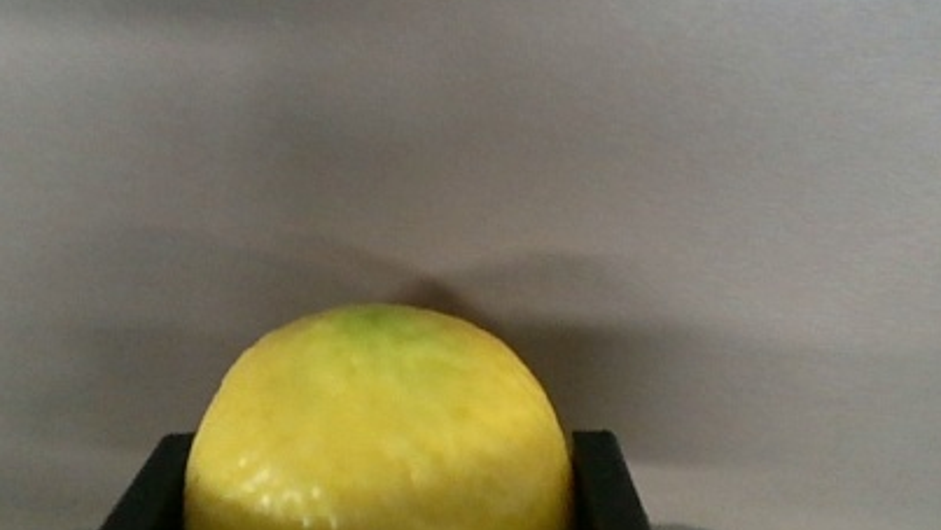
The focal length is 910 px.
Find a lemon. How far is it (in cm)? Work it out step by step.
Position in the image: (379, 484)
Opposite edges: (185, 499), (570, 499)
Apparent span = 570 - 185 = 385 px
Real span ≈ 5.7 cm
Distance = focal length * real span / apparent span = 910 * 5.7 / 385 = 13.5 cm
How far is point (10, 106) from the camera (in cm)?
16.6
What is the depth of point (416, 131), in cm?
16.2
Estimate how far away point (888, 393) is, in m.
0.171
